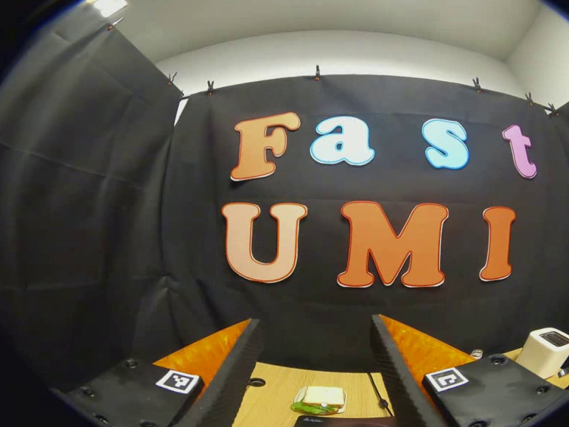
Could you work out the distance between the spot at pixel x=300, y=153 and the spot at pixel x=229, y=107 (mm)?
418
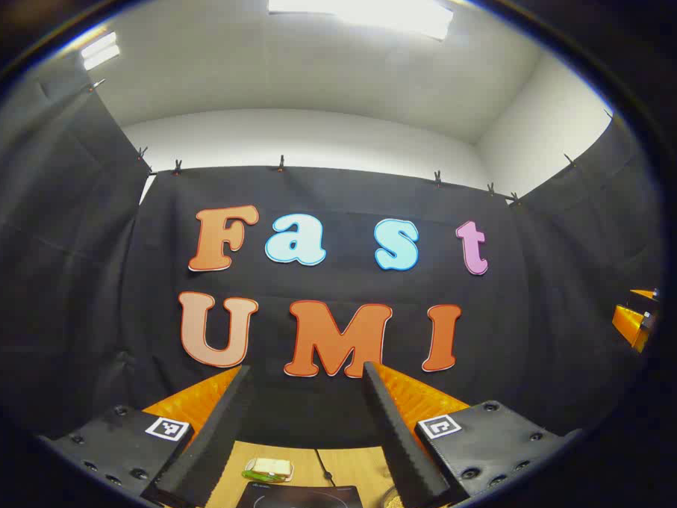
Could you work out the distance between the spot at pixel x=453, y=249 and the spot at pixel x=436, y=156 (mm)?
1443
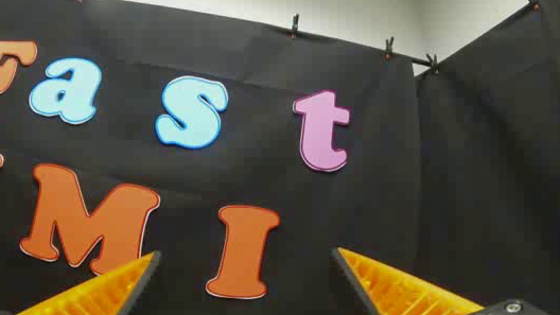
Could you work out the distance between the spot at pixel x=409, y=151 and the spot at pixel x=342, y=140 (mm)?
194
